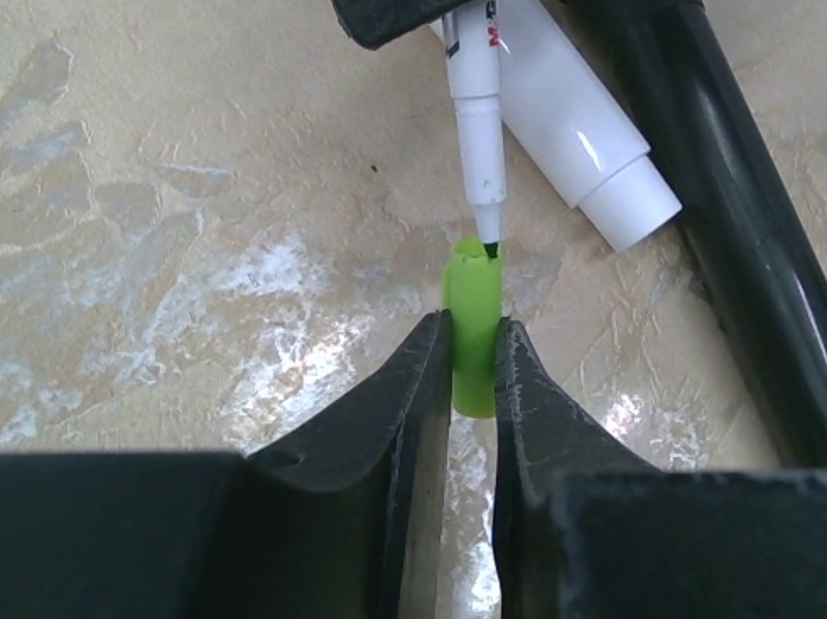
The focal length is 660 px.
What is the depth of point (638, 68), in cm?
21.1
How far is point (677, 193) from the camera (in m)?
0.206
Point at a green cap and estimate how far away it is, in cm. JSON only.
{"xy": [468, 285], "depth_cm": 14.1}
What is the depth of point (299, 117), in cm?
20.5
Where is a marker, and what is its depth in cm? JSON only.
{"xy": [475, 107], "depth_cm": 12.1}
